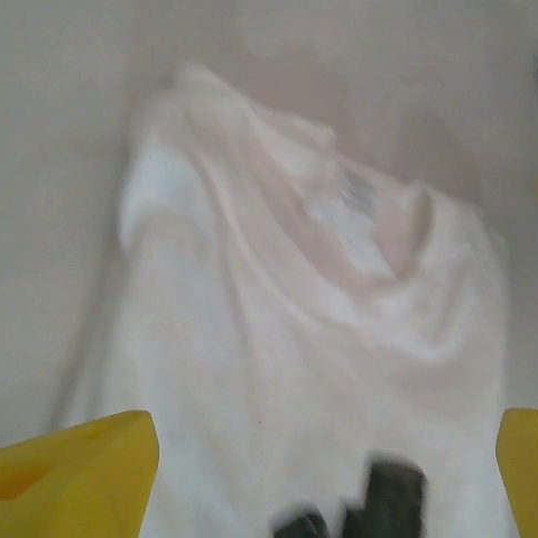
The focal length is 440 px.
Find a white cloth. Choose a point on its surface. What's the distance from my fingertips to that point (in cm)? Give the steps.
Where the fingertips would meet: pixel (327, 432), depth ≈ 9.4 cm
White cloth: pixel (311, 319), depth ≈ 24.6 cm
Forward = object depth − fingertip depth = 24.6 − 9.4 = 15.2 cm
Right of the fingertips ≈ -0.7 cm
Down from the fingertips ≈ -0.6 cm
Total distance = √(forward² + right² + down²) = √(15.2² + (-0.7)² + (-0.6)²) = 15.2 cm
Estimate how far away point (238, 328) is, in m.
0.22
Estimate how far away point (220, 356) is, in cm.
21.6
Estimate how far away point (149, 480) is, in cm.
9.2
